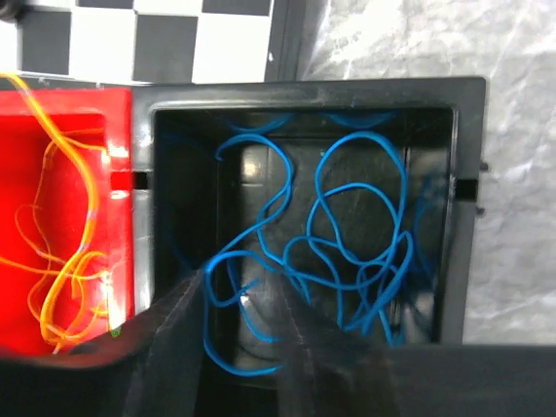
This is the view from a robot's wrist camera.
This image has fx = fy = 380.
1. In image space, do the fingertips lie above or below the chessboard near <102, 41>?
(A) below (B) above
(A)
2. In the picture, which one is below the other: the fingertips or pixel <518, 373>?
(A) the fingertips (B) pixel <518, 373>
(B)
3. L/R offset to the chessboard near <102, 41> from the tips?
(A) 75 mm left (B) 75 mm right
(A)
